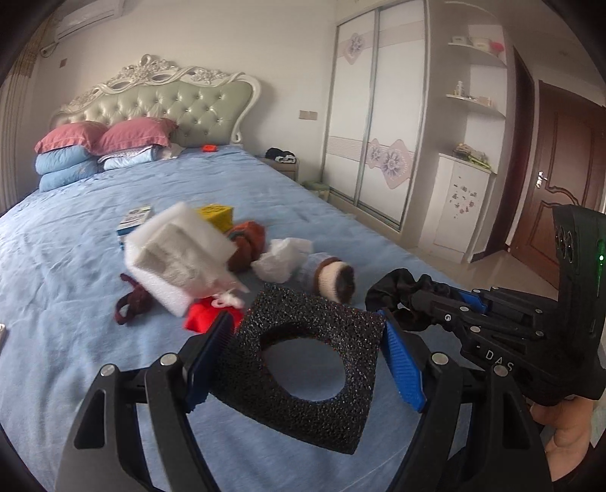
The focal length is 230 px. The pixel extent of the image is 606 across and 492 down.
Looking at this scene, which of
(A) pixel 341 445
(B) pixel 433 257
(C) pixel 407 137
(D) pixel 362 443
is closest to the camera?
(A) pixel 341 445

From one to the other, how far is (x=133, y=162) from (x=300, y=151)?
1.59 metres

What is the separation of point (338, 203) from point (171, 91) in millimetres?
1864

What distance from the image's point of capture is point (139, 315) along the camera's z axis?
0.615 ft

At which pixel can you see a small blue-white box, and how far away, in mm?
(131, 223), 290 mm

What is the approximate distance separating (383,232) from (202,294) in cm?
168.4

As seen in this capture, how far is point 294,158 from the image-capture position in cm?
188.2

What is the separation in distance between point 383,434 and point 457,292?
4.84 inches

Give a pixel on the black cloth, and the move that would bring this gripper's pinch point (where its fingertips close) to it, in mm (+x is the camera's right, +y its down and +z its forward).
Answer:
(387, 293), offset (69, -1, 54)

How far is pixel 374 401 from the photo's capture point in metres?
0.14

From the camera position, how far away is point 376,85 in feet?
4.80

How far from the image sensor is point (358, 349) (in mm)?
91

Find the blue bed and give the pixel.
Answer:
(75,264)

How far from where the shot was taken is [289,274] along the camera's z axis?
24.2 cm

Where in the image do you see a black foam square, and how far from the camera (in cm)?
[303, 409], 7.1 cm

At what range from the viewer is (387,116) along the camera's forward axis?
146.3 centimetres

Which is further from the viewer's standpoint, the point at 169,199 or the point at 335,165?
the point at 335,165

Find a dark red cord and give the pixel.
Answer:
[128,307]

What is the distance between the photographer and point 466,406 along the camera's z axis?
12.9 cm

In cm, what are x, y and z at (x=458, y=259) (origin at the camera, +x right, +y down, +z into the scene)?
(115.7, 4.7, 148.9)

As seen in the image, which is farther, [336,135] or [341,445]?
[336,135]

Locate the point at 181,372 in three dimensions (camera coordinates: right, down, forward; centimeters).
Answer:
(-4.2, 4.1, 6.5)
